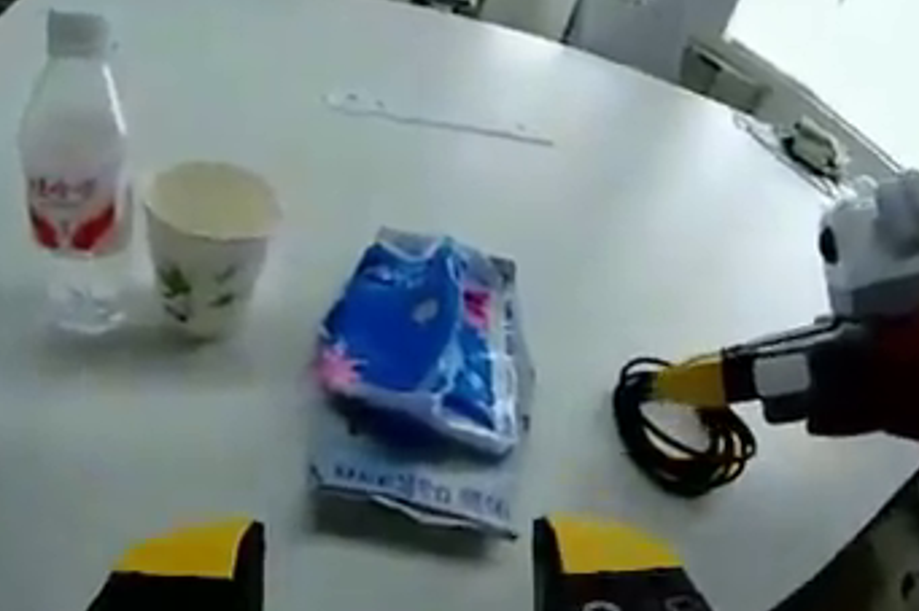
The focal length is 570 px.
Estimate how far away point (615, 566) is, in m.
0.085
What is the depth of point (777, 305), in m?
0.561
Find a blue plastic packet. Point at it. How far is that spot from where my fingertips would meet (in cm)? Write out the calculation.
Where the fingertips would meet: pixel (387, 495), depth: about 12.4 cm
Blue plastic packet: pixel (416, 345), depth: about 31.0 cm
Forward = object depth - fingertip depth = 31.0 - 12.4 = 18.6 cm
Right of the fingertips: about 1.2 cm
Down from the fingertips: about -1.2 cm
Straight-line distance = sqrt(forward^2 + right^2 + down^2) = sqrt(18.6^2 + 1.2^2 + (-1.2)^2) = 18.7 cm
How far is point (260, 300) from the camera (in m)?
0.341
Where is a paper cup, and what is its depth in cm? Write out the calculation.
Position in the image: (211, 213)
Edges: (211, 162), (211, 337)
Size in the image = 337 - 162 = 175 px
Real size: about 9.4 cm
Depth = focal length * real size / size in the image = 570 * 9.4 / 175 = 30.6 cm
